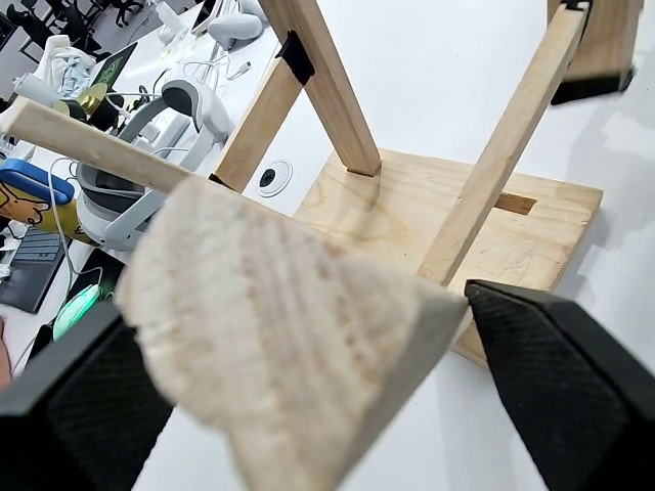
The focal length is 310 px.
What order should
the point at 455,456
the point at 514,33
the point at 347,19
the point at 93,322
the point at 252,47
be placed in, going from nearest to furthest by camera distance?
the point at 93,322 < the point at 455,456 < the point at 514,33 < the point at 347,19 < the point at 252,47

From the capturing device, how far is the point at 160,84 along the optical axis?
79.0 cm

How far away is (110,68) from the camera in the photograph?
3.742ft

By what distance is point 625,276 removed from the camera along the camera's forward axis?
0.646 feet

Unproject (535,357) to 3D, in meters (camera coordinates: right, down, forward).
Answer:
(0.041, 0.018, 0.063)

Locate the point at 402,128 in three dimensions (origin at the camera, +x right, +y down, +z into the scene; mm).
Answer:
(74, -151, 334)

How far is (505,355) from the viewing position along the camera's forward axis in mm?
74

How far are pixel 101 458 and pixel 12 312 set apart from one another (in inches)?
39.67

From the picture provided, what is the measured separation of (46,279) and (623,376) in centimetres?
94.3

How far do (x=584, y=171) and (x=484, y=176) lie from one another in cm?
17.2

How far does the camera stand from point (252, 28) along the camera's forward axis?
596 millimetres

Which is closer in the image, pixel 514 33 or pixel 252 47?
pixel 514 33

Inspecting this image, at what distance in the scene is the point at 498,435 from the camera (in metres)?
0.200

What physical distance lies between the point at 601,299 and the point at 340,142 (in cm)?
23.4

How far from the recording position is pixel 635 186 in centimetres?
21.2

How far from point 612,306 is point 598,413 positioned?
200 mm

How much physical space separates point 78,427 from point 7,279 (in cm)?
114.7

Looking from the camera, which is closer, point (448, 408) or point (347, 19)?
point (448, 408)

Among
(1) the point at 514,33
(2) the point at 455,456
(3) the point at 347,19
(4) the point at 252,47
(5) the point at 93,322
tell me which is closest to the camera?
(5) the point at 93,322

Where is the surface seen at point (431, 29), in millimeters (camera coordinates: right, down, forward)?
(115, -284, 368)

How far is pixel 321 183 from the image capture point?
350mm

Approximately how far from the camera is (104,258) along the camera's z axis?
59.1 cm

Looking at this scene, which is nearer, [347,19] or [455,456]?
[455,456]
